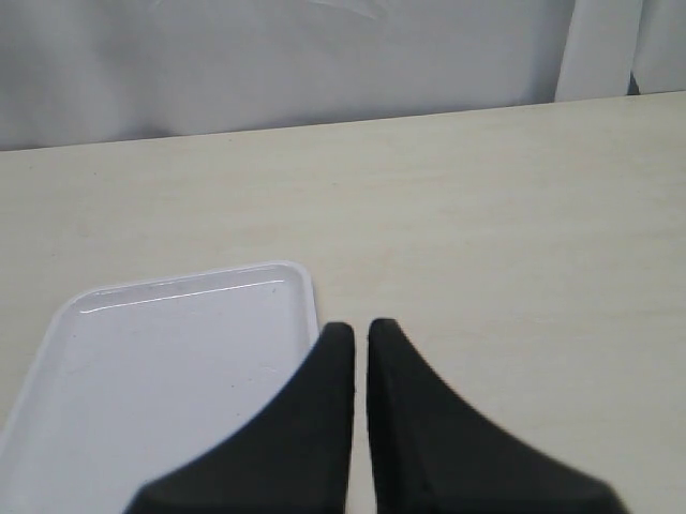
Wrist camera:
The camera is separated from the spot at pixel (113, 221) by 54 centimeters.
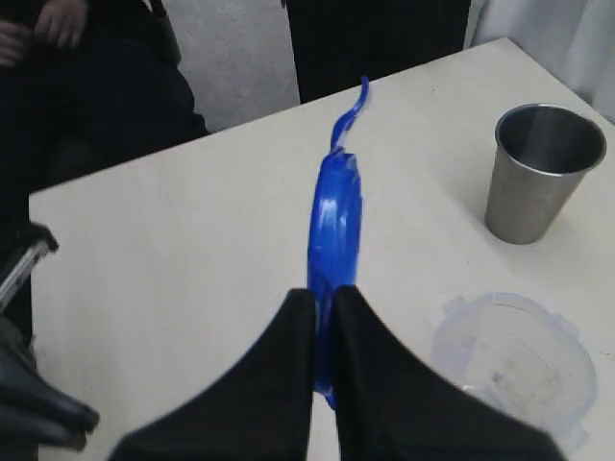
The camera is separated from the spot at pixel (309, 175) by 58 centimeters.
